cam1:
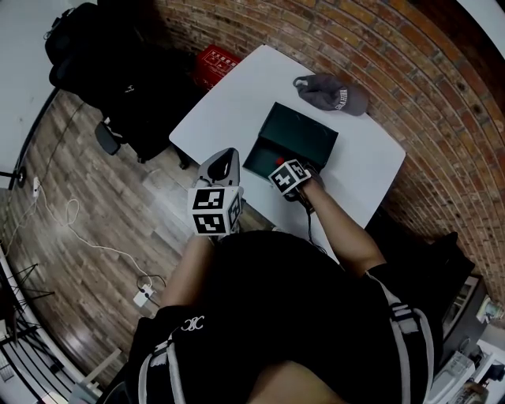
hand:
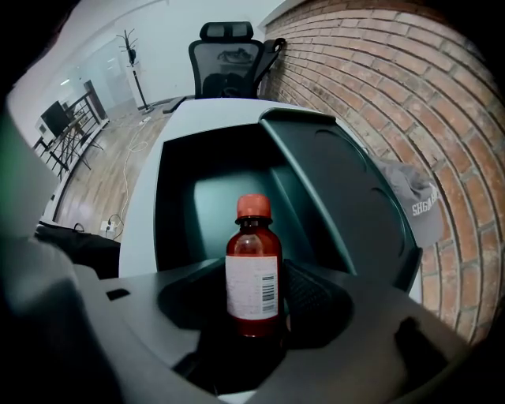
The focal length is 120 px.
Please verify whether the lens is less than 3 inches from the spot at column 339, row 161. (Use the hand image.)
nope

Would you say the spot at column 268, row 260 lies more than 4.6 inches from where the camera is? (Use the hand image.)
nope

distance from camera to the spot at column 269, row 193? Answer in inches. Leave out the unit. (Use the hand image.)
6.4

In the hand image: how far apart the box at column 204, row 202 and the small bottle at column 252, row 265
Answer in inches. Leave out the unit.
4.1

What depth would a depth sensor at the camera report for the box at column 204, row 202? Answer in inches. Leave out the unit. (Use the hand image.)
5.8

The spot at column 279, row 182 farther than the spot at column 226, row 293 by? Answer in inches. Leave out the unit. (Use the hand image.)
3.7

